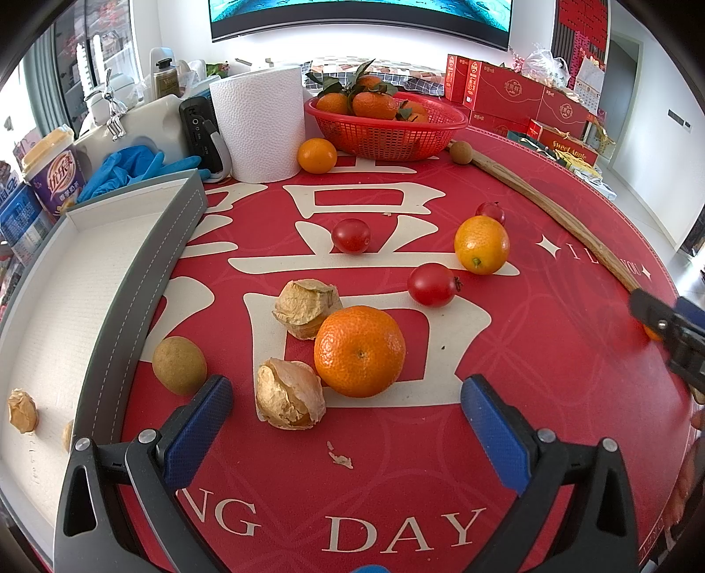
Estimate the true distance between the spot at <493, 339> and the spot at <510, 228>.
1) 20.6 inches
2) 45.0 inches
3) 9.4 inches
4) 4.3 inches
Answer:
4)
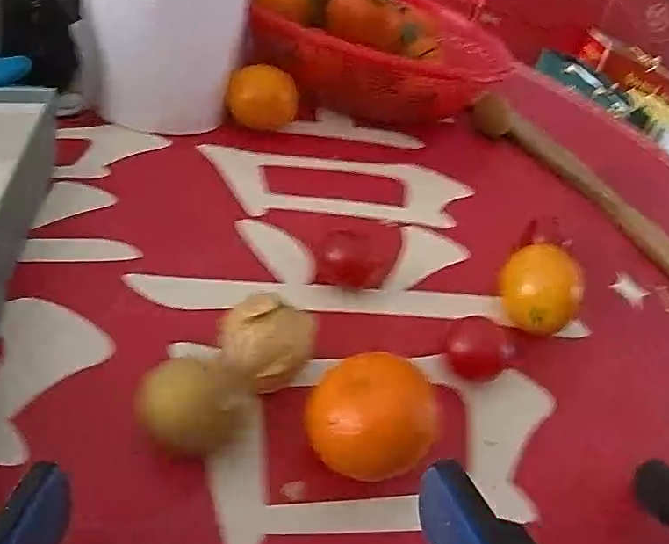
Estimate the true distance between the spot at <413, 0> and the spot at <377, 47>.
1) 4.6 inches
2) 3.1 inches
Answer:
1)
